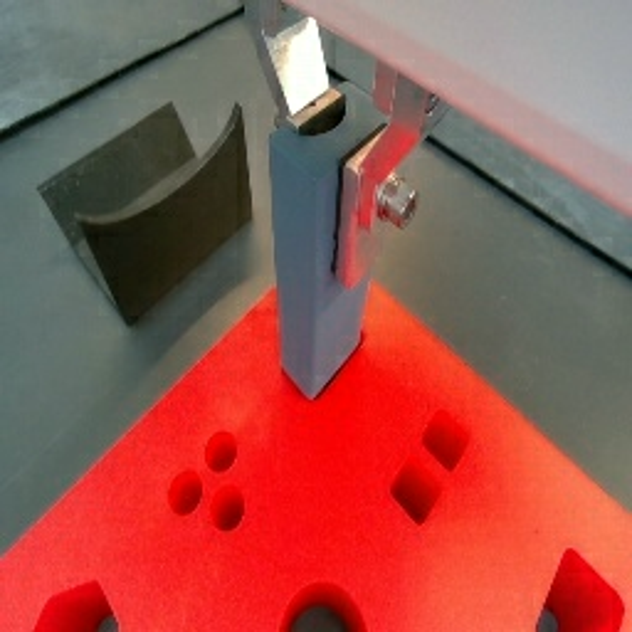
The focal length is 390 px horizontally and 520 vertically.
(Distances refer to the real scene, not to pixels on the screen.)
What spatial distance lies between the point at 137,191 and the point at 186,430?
0.198 metres

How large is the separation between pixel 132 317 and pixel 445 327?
0.721 feet

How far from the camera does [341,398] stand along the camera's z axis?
0.629ft

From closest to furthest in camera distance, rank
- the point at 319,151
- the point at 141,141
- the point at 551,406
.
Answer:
the point at 319,151 < the point at 551,406 < the point at 141,141

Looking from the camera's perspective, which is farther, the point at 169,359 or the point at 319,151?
the point at 169,359

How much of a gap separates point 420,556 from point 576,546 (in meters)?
0.066

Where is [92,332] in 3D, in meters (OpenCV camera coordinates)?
(-0.151, 0.007, 0.268)

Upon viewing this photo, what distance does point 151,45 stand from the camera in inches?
16.94

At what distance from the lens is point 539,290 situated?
28.8 centimetres

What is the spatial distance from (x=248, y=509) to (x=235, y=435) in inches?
1.06

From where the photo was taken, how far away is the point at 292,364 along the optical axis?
0.616ft

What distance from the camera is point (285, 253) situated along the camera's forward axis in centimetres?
15.1

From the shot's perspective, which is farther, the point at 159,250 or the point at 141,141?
the point at 141,141

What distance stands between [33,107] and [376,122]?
395 millimetres

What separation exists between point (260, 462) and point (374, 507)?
2.07 inches

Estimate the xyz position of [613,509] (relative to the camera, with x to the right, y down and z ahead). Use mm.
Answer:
(134, 63, 168)

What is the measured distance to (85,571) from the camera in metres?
0.155

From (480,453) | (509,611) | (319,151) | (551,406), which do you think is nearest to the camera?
(319,151)

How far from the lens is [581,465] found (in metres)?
0.228

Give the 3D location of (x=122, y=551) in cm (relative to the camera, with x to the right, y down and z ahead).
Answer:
(-7.7, 7.2, 15.9)

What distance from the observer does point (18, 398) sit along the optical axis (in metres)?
0.245

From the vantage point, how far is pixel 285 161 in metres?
0.126

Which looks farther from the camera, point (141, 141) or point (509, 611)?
point (141, 141)
